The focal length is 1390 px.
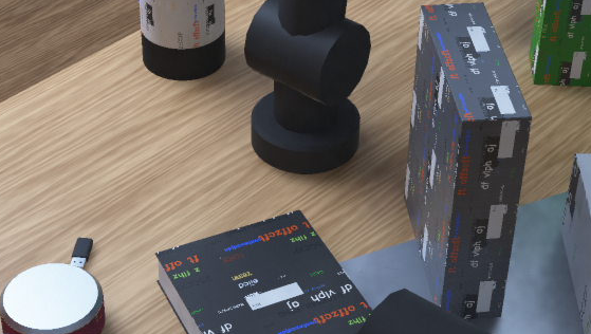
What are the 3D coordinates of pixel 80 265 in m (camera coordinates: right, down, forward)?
(-0.187, 0.086, 1.222)

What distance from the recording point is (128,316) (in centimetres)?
118.4

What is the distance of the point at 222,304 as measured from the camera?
114.9cm

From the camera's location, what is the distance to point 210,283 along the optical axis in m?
1.17

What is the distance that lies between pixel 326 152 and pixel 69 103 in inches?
11.07

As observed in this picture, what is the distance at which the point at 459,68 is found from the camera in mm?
1102

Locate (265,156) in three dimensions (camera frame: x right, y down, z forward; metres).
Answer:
(-0.028, -0.010, 1.337)

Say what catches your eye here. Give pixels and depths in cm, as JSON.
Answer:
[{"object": "can", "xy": [52, 305], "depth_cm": 114.3}]

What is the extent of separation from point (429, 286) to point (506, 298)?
6.7 centimetres

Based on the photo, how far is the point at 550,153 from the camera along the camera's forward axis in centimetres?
136.6

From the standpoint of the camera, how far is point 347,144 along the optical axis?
132.9 cm

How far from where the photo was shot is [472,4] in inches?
46.25

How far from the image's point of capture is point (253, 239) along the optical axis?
121.1 centimetres
